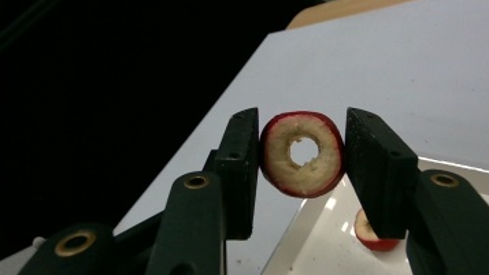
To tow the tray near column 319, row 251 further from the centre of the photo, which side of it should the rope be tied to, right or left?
Right.
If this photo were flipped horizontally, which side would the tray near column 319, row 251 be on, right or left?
Left.
